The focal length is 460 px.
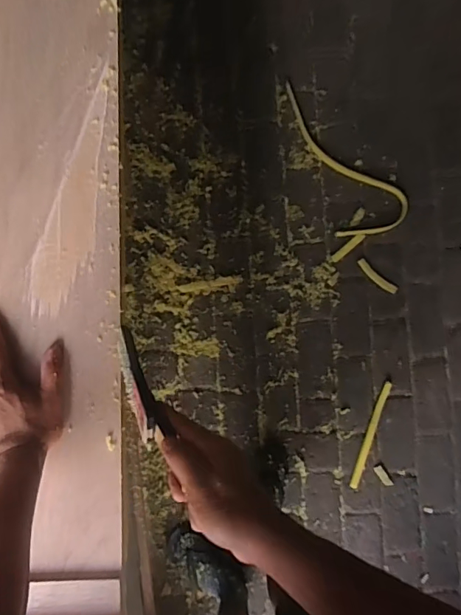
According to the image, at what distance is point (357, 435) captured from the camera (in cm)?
128.1

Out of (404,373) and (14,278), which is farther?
(404,373)

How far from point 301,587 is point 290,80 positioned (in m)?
1.31

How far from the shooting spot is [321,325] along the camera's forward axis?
1.30 m

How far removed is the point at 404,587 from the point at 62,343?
1.226 ft

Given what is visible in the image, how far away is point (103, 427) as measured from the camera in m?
0.47

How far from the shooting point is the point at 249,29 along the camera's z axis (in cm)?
133.3

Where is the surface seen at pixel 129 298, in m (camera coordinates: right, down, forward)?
(-0.274, -0.020, 1.219)

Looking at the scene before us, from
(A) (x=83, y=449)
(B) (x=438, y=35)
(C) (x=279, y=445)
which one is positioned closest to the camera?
(A) (x=83, y=449)

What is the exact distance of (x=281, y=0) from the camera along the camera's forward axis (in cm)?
133.8

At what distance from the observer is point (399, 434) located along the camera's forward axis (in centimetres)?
130.1

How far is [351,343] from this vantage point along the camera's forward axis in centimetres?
130.6

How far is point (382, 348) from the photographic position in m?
1.32

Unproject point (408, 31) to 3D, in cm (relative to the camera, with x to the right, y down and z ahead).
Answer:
(50.6, -79.6, 149.0)

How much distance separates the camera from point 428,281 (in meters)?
1.32

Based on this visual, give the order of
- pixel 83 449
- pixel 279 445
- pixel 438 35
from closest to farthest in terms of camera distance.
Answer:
pixel 83 449 < pixel 279 445 < pixel 438 35

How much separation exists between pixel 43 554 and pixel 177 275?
886 mm

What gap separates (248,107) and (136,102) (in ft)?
1.00

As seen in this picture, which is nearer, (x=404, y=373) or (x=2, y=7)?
(x=2, y=7)

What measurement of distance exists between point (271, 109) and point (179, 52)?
0.968ft

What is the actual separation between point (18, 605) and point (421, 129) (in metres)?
1.39

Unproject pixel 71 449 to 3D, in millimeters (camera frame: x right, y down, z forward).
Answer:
(-168, 150, 460)
